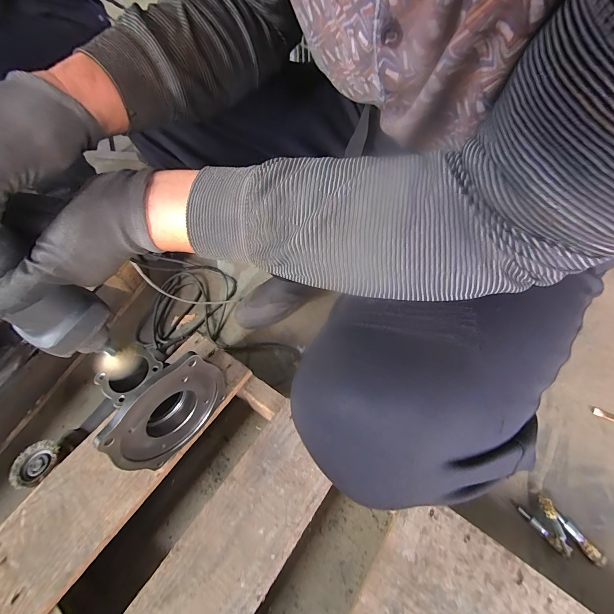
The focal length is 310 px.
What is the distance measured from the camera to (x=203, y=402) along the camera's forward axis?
45.6 centimetres

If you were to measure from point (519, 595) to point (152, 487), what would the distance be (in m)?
0.466

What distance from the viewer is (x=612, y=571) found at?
16.68 inches

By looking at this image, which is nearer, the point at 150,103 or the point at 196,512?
the point at 150,103

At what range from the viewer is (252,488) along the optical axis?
0.424 m

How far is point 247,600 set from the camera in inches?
14.03

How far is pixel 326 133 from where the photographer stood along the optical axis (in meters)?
0.414

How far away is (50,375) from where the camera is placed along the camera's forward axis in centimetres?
65.5

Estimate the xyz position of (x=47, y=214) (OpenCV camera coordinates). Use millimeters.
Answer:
(-236, -84, 284)

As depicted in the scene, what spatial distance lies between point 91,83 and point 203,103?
0.319 ft

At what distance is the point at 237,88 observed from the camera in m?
0.326

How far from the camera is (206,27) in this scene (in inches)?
10.95

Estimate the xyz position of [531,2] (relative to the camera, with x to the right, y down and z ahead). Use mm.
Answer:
(81, -109, 112)

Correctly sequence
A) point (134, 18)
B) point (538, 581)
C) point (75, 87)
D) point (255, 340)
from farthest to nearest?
point (255, 340) → point (538, 581) → point (134, 18) → point (75, 87)

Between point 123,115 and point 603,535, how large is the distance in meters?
0.779

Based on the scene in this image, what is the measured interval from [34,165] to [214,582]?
455mm

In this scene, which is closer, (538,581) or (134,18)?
(134,18)

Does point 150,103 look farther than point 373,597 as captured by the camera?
No

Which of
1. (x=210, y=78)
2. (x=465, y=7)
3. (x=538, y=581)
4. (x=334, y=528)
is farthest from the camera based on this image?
(x=334, y=528)

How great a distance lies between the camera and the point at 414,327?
18.2 centimetres

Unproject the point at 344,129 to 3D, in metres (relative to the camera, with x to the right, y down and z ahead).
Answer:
(0.050, -0.236, 0.413)

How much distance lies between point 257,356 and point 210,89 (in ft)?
1.601

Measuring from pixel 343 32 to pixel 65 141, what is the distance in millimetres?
210
